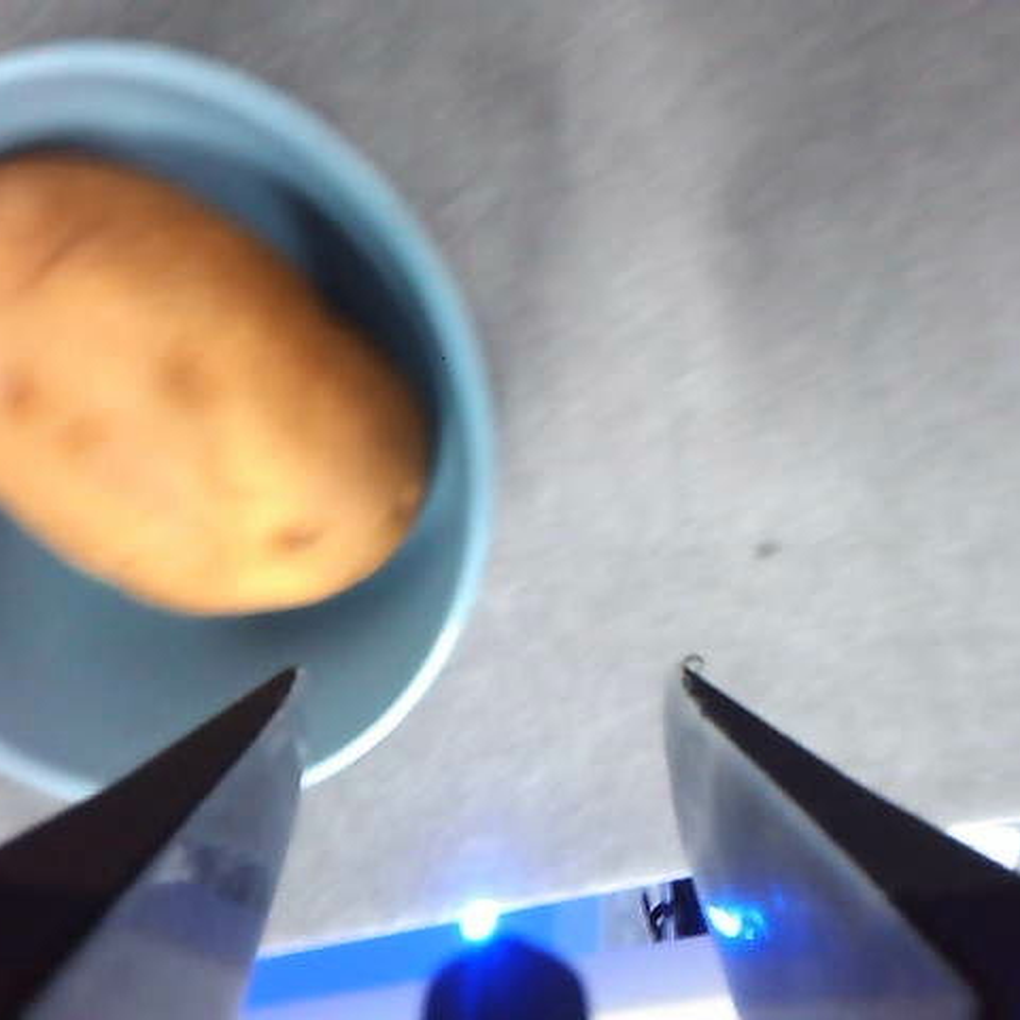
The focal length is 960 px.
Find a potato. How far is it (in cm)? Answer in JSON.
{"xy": [160, 383], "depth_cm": 14.6}
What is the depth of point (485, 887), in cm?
23.3
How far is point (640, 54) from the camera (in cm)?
18.0
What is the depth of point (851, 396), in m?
0.19
